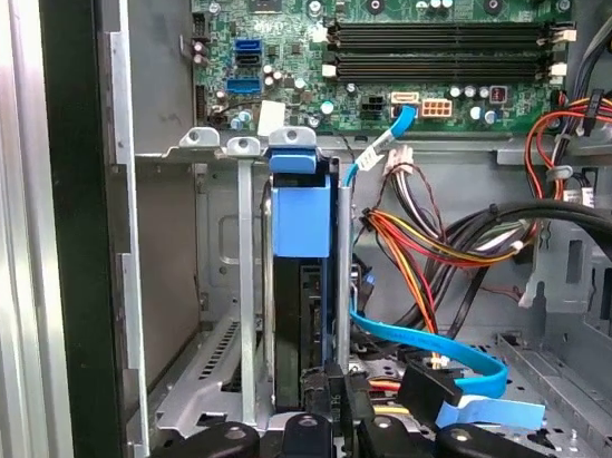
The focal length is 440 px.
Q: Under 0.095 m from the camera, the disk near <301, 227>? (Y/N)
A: N
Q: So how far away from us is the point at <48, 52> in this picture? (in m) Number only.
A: 0.14
